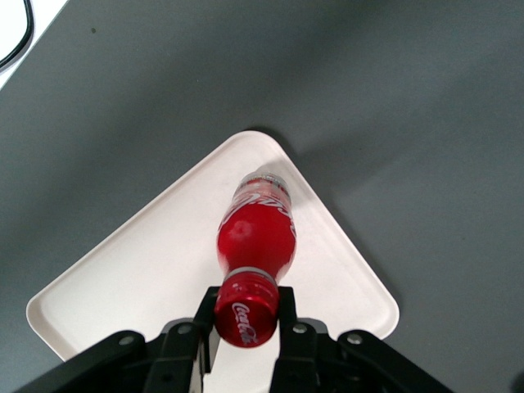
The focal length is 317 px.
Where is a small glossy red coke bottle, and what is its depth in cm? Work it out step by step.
Location: (255, 233)
Edge pixels: (218, 259), (292, 262)
Apparent size = √((292 − 218)² + (262 − 259)²) = 74 px
Physical size ≈ 3.9 cm
Depth = focal length × physical size ÷ apparent size = 317 × 3.9 ÷ 74 = 16.7 cm
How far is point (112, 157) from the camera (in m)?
0.318
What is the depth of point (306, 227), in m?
0.317
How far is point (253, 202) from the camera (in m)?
0.191
